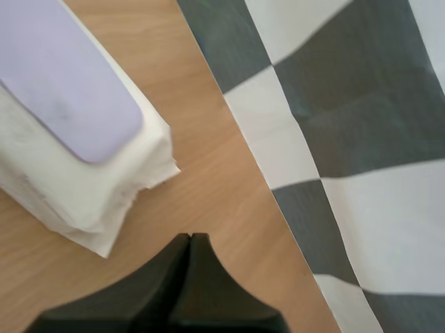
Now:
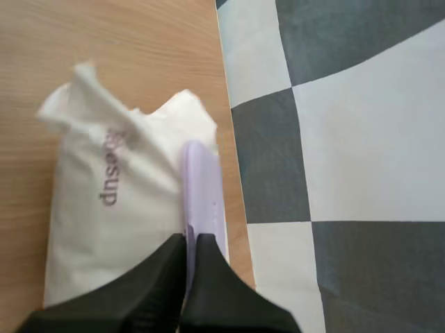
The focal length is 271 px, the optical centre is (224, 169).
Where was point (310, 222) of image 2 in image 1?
[271, 66]
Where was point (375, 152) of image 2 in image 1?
out of view
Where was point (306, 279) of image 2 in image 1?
[283, 116]
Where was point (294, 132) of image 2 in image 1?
out of view
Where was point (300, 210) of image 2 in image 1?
[260, 59]
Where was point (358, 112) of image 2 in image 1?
out of view
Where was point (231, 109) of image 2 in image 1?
out of view
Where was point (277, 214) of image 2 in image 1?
[244, 74]
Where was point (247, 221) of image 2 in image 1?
[222, 92]
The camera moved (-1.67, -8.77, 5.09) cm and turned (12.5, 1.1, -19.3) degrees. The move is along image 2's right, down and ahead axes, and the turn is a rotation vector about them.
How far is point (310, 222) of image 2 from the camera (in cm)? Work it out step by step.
Match in image 1: (271, 66)
Lens distortion: small
With the camera's turn undone = (271, 66) rotated by (-12.5, -1.1, 19.3) degrees = (284, 148)
Parallax in y = 148 − 222 = -74 px
Pixels from centre = 148 − 169 = -21 px
Depth = (focal length × move down − pixels from centre × move ahead) ÷ parallax = (271 × (-8.77) − (-21) × 5.09) ÷ (-74) = (-2376.67 − (-106.89)) ÷ (-74) = -2269.78 ÷ (-74) = 30.7 cm
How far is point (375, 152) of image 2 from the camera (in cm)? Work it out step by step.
Match in image 1: out of view, so can't triangulate
Depth ≈ 23.8 cm
